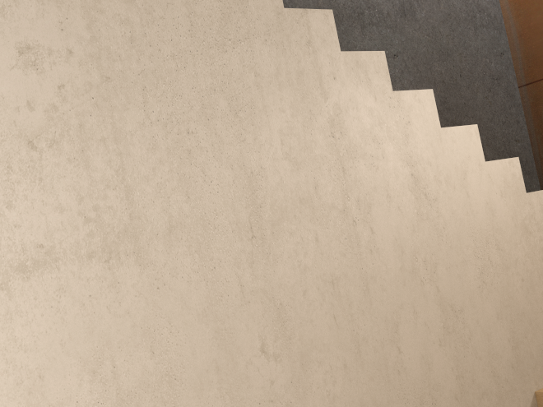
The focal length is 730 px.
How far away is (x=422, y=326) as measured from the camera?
3.04 m

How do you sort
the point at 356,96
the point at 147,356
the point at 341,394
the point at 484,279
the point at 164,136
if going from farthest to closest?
the point at 484,279 > the point at 356,96 > the point at 341,394 > the point at 164,136 > the point at 147,356

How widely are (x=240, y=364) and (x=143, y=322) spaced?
39cm

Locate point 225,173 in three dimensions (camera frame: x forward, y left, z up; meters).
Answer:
(2.62, 0.16, 0.11)

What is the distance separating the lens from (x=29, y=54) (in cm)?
229

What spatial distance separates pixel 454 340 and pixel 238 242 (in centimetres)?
113

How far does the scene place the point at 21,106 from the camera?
225cm

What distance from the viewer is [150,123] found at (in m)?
2.48

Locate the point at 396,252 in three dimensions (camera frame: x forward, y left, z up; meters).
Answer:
(3.02, -0.52, -0.20)

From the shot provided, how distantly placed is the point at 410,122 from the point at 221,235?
1.09 meters

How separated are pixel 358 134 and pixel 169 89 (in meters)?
0.86

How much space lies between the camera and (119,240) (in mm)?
2358

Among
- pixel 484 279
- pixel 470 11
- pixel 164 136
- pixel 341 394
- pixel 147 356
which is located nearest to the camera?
pixel 147 356

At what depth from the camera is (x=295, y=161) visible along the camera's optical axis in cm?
280

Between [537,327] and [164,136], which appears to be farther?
[537,327]

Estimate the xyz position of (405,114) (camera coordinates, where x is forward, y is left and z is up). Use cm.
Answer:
(318, -58, 39)

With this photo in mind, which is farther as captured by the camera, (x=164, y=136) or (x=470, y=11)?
(x=470, y=11)

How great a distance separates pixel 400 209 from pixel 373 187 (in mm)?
167

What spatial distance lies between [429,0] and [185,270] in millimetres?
2900

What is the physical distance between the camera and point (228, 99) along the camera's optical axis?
8.78ft

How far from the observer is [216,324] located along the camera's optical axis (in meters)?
2.51

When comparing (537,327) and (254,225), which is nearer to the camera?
(254,225)

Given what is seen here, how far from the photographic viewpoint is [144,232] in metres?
2.41
